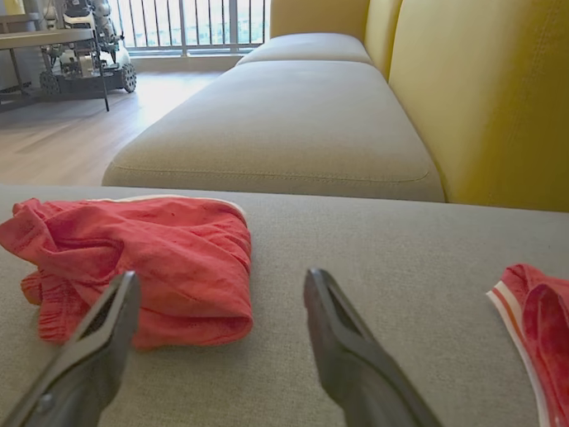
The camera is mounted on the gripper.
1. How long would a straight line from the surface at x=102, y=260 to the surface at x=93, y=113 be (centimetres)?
Around 233 cm, point to point.
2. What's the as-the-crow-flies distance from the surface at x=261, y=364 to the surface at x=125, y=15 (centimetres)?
It comes to 389 cm.
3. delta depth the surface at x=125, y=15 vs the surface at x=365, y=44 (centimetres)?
120 cm more distance.
